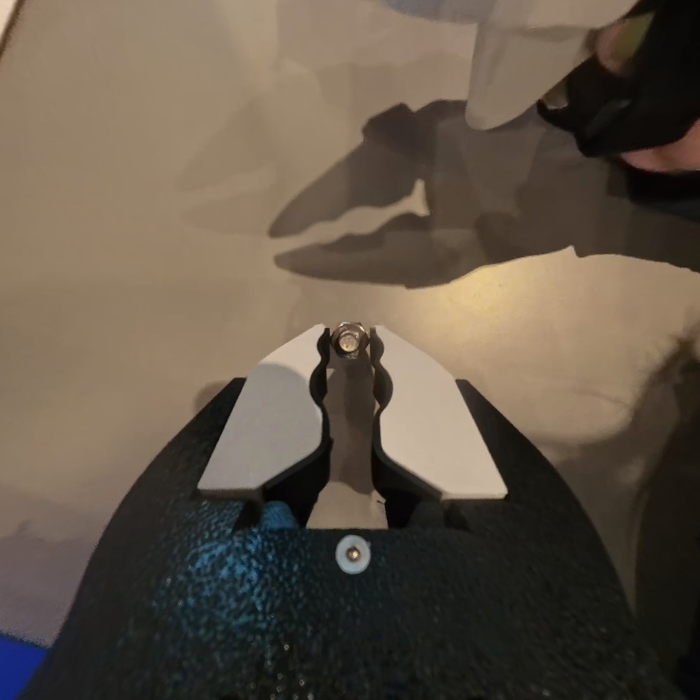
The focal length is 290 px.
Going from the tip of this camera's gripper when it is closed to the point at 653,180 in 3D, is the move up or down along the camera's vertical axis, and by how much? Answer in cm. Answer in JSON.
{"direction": "up", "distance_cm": 8.6}

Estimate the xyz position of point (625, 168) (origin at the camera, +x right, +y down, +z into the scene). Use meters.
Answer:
(0.155, -0.103, 0.166)

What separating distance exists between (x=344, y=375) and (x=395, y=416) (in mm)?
92

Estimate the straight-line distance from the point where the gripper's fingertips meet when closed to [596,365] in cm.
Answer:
14.3

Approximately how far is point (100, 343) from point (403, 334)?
0.591 ft

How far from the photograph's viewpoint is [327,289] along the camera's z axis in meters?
0.172

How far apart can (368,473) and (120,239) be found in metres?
0.201

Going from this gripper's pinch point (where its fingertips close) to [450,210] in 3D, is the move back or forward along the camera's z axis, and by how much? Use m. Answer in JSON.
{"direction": "forward", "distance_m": 0.025}

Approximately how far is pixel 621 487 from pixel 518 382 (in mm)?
83

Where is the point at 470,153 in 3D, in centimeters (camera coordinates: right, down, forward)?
(6.9, -11.2, 16.8)

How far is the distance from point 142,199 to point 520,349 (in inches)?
9.37

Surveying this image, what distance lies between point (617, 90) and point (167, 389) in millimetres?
230

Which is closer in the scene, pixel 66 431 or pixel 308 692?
pixel 308 692

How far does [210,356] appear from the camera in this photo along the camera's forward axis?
0.174 metres

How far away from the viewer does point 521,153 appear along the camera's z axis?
0.167 meters

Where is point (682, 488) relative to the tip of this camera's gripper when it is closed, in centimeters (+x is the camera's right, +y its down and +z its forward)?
(18.8, 8.8, 2.3)

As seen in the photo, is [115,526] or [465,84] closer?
[115,526]

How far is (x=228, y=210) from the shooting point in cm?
17.2

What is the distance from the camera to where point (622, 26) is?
0.070m

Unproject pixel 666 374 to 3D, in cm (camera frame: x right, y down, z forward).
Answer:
(17.9, 1.4, 16.7)

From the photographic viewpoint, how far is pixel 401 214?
170mm

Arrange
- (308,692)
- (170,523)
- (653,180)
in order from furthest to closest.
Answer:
(653,180)
(170,523)
(308,692)

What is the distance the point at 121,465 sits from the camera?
0.176 m

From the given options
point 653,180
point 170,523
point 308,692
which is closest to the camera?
point 308,692

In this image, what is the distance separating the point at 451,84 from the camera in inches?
6.61

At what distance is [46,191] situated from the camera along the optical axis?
17.5 cm

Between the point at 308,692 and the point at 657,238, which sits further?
the point at 657,238
